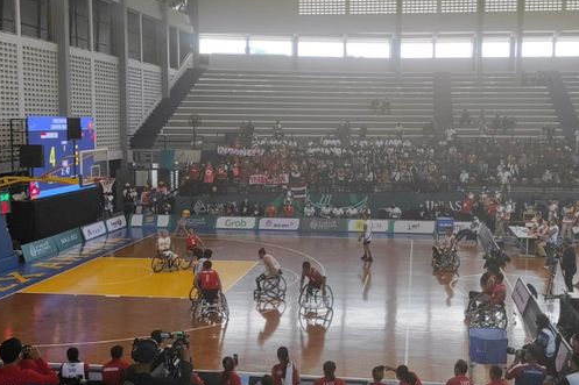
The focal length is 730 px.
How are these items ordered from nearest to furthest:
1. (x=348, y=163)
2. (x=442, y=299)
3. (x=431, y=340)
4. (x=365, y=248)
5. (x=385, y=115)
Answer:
(x=431, y=340), (x=442, y=299), (x=365, y=248), (x=348, y=163), (x=385, y=115)

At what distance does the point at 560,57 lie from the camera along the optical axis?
49873 mm

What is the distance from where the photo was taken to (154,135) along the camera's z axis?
42.7 m

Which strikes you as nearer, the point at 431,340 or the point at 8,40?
the point at 431,340

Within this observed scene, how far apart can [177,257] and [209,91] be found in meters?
25.9

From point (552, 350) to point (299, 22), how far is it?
141 ft

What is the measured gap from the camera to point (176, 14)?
48.2m

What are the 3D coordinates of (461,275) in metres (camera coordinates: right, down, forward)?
(5.52, 2.65, 22.98)

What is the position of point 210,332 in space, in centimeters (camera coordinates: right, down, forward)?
(-180, 319, 1666)

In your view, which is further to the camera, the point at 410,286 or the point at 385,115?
the point at 385,115

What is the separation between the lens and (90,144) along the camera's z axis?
103ft

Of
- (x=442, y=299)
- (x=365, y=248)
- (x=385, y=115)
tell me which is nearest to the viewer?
(x=442, y=299)

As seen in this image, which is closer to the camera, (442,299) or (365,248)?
(442,299)

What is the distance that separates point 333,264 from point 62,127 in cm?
1223

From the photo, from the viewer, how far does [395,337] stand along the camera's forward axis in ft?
52.4

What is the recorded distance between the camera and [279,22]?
52129mm

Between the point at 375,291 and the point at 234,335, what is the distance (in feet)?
18.5

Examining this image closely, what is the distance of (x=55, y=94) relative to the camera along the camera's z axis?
32.5 meters

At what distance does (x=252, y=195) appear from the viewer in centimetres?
3481

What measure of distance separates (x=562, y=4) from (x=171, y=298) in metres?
39.3

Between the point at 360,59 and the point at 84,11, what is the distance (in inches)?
878

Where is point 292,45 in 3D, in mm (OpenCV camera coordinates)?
(275, -10528, 52659)

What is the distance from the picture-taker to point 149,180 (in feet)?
128
